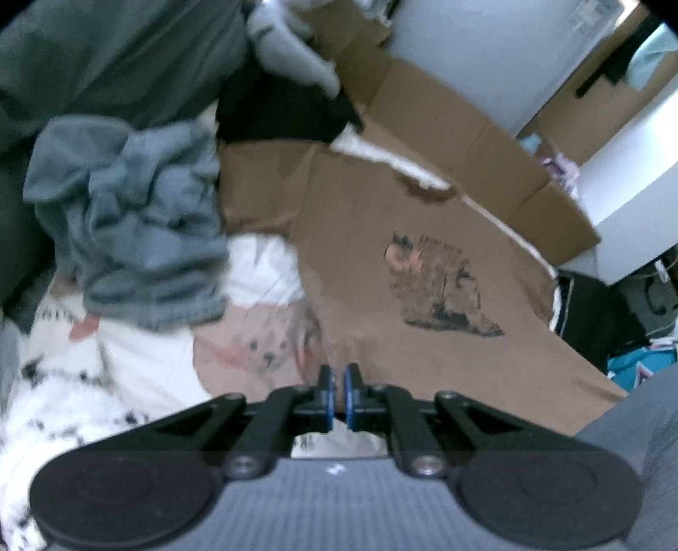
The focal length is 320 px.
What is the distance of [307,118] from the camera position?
19.90 inches

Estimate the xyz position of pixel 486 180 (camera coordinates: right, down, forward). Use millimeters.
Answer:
(372, -279, 716)

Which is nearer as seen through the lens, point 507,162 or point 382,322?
point 382,322

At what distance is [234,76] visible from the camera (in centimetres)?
42.7

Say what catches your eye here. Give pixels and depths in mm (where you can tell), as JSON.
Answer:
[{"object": "brown T-shirt", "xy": [423, 296]}, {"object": "white patterned bedspread", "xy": [140, 364], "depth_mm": 312}]

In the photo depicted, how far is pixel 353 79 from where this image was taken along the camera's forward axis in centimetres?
64.0

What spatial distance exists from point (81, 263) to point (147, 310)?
10.0 cm

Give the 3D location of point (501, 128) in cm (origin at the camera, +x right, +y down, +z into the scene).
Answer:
(37.6, -38.0, 60.6)

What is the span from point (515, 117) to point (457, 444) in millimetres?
822

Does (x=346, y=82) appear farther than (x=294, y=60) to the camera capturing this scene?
Yes

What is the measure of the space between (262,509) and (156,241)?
0.36 m

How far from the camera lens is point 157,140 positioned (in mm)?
328

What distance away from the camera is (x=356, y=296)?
477mm

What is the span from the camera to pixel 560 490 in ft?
0.12

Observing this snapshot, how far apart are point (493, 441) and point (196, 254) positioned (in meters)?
0.39

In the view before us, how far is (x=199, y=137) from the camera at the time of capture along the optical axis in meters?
0.37

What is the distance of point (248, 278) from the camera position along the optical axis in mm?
424

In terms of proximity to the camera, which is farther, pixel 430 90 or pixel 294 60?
pixel 430 90
